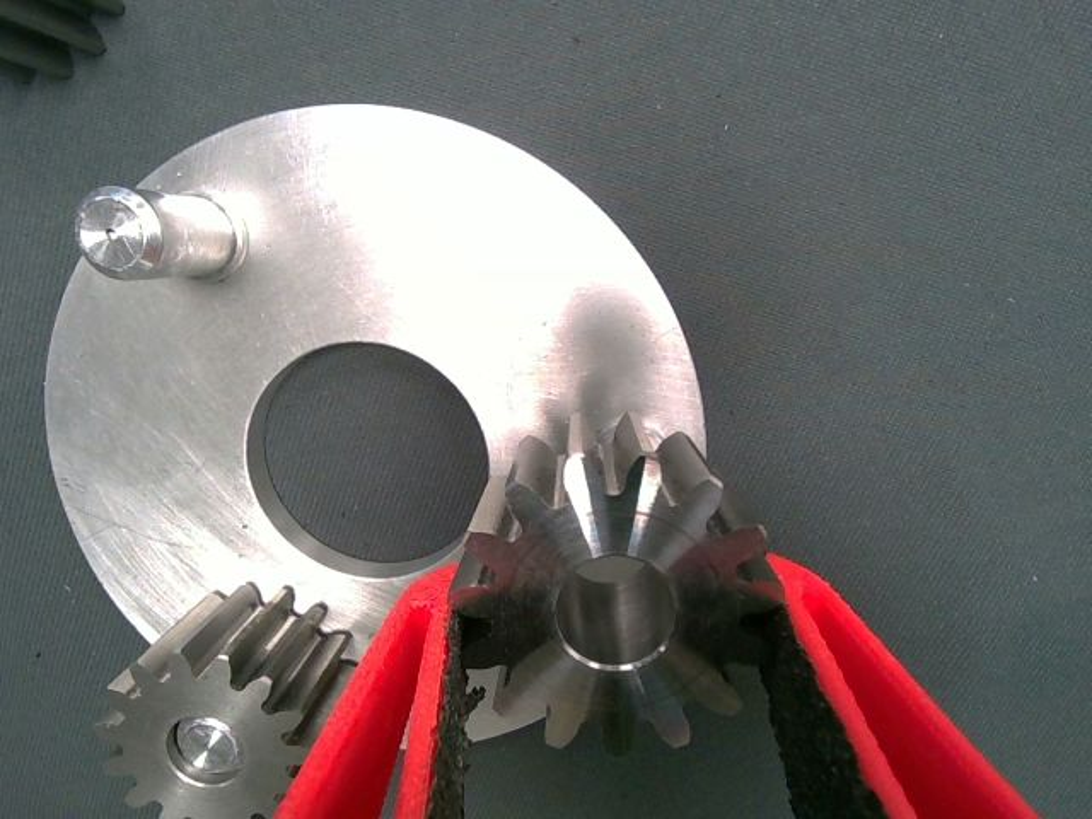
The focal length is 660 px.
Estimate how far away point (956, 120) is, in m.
0.12
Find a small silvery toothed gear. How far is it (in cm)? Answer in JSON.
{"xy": [616, 579], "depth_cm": 8.7}
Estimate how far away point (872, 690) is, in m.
0.07
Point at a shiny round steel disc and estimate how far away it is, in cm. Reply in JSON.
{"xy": [406, 231], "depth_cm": 12.5}
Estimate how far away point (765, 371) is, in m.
0.13
